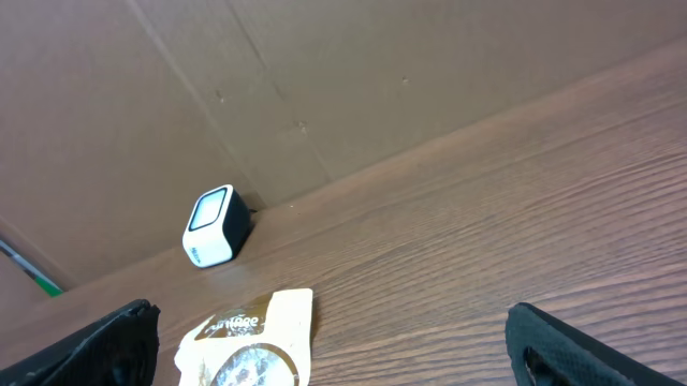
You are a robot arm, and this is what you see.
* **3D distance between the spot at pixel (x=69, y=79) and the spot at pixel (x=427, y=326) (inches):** 28
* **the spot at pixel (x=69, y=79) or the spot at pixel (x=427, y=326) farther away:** spot at pixel (x=69, y=79)
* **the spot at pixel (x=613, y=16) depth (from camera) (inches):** 19
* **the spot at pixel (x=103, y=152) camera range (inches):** 27
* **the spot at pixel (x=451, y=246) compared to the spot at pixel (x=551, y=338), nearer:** spot at pixel (x=551, y=338)
